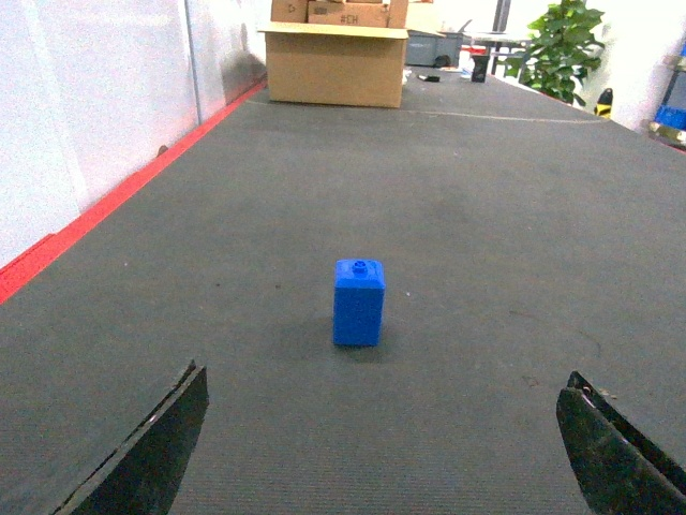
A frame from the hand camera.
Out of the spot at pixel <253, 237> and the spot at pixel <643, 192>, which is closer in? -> The spot at pixel <253, 237>.
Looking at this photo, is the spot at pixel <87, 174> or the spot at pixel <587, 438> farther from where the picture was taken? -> The spot at pixel <87, 174>.
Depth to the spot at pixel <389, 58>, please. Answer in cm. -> 138.9 centimetres.
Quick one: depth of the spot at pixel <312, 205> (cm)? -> 71.6 centimetres.
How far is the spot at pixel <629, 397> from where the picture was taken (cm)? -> 37.4 centimetres.
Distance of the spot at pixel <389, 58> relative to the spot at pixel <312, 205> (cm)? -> 90.6 centimetres.
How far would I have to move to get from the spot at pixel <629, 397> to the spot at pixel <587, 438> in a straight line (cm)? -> 35.1 centimetres.
